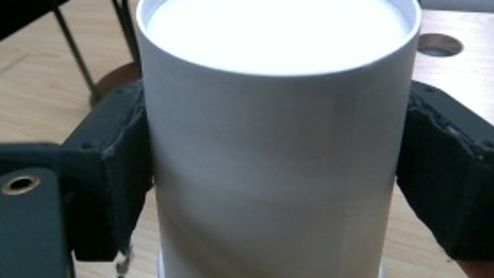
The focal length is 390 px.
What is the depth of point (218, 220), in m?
0.071
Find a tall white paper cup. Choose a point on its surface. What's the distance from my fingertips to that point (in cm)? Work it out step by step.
Where the fingertips would meet: at (270, 107), depth ≈ 11.2 cm
Tall white paper cup: at (262, 151), depth ≈ 6.1 cm
Forward = object depth − fingertip depth = 6.1 − 11.2 = -5.1 cm
Right of the fingertips ≈ -0.5 cm
Down from the fingertips ≈ 0.4 cm
Straight-line distance = √(forward² + right² + down²) = √((-5.1)² + (-0.5)² + 0.4²) = 5.1 cm
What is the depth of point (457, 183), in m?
0.071
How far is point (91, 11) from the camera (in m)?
0.588
